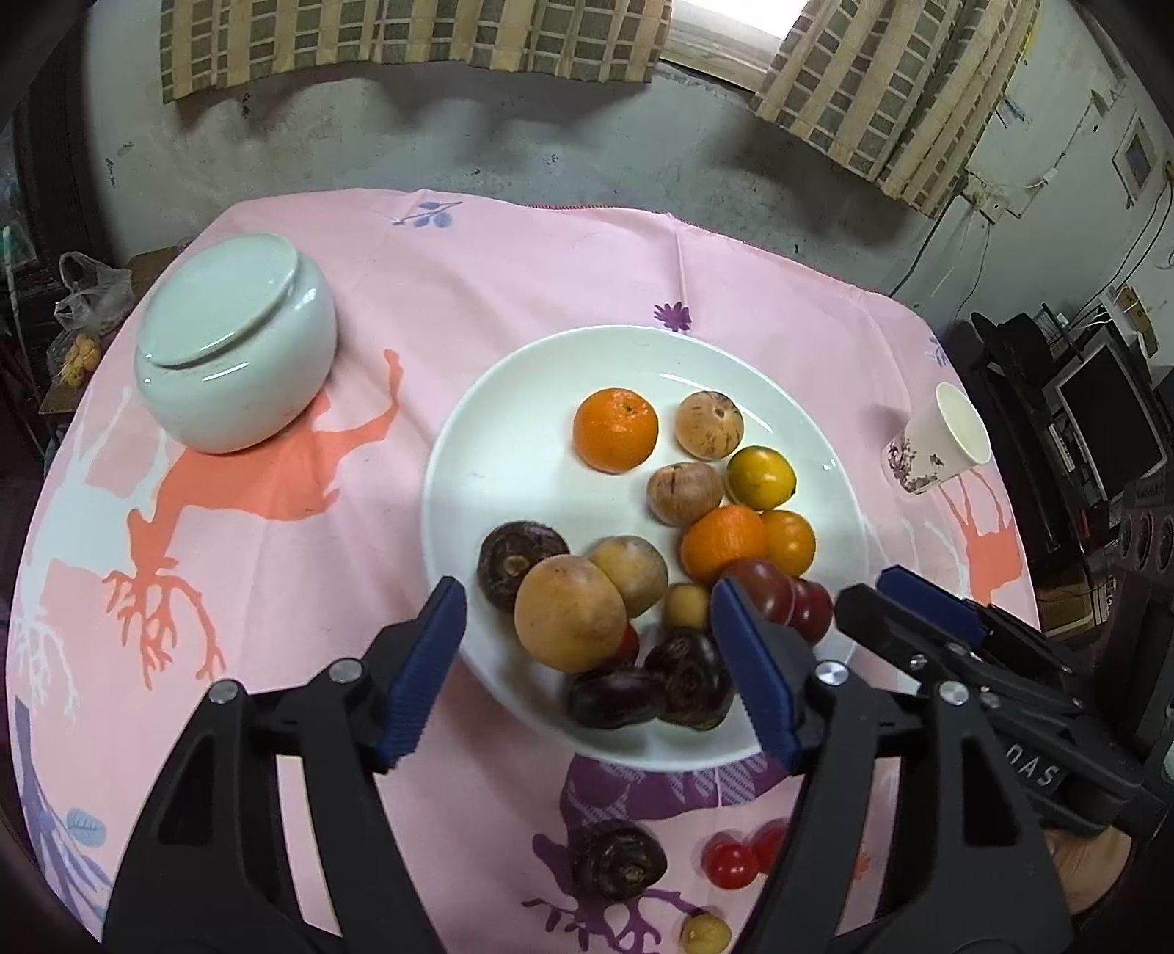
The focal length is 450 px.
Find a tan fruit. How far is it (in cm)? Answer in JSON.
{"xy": [569, 610], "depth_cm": 15.5}
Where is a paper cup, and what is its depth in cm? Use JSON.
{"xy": [943, 439], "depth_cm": 25.2}
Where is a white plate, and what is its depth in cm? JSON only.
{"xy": [503, 461], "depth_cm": 24.1}
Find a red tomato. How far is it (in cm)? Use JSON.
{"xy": [813, 601], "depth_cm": 20.3}
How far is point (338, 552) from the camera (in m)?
0.197
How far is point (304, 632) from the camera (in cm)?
17.6
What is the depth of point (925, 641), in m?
0.104
